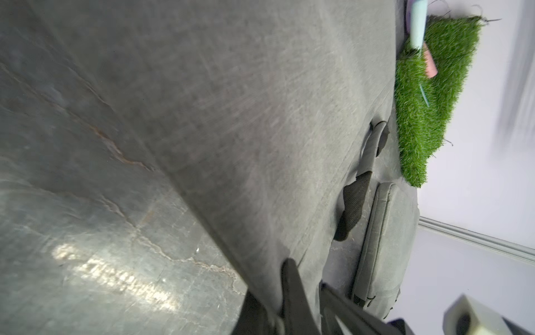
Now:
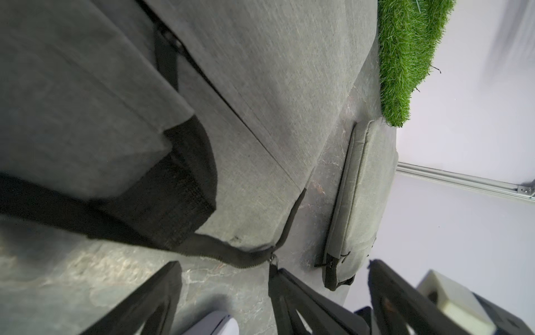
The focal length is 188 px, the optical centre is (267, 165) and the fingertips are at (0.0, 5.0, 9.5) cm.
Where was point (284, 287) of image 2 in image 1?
[328, 299]
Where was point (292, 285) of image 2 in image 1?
[335, 298]
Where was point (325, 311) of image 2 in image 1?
[364, 321]
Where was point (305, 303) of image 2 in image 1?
[346, 313]
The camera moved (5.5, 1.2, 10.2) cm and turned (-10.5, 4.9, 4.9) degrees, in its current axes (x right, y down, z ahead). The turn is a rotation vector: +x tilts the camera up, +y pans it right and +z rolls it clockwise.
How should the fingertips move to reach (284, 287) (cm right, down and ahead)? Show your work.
Same point in image 1: (328, 299)
Lens distortion: small
Without the rotation = (328, 299) rotated by (10.5, -4.9, -4.9) degrees = (314, 246)
Shift in y = 246 - 287 = -41 px
Pixels from centre = 246 - 165 = 81 px
Depth = (focal length * move down - pixels from centre * move ahead) / shift = (188 * 1.2 - 81 * 10.2) / (-41) = (225.6 - 826.2) / (-41) = -600.6 / (-41) = 14.6 cm
Right of the camera ≈ 1.3 cm
Down from the camera ≈ 8.9 cm
Offset = (right, down, depth) - fingertips = (1.3, 8.9, 14.6) - (0.0, 5.0, 9.5) = (1.3, 3.9, 5.1) cm
Between the fingers? no
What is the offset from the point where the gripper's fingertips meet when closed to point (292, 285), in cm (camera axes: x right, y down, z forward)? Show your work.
Same point in image 1: (335, 298)
Lens distortion: small
Without the rotation = (335, 298) rotated by (10.5, -4.9, -4.9) degrees = (320, 244)
Shift in y = 244 - 285 = -41 px
Pixels from centre = 244 - 165 = 79 px
Depth = (focal length * move down - pixels from centre * move ahead) / shift = (188 * 1.2 - 79 * 10.2) / (-41) = (225.6 - 805.8) / (-41) = -580.2 / (-41) = 14.2 cm
Right of the camera ≈ 1.8 cm
Down from the camera ≈ 8.6 cm
Offset = (right, down, depth) - fingertips = (1.8, 8.6, 14.2) - (0.0, 5.0, 9.5) = (1.8, 3.6, 4.7) cm
Between the fingers? no
